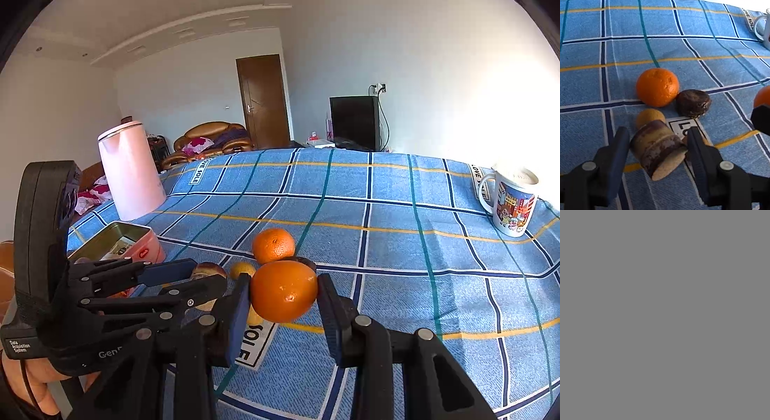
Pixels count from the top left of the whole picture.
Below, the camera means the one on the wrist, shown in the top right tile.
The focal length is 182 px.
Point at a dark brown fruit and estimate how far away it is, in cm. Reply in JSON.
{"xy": [693, 103], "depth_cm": 18.2}
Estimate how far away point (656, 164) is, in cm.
10.3
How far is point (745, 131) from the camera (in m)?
0.183
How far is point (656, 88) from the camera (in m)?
0.184
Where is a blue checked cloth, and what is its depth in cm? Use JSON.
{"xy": [574, 48], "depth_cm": 27.7}
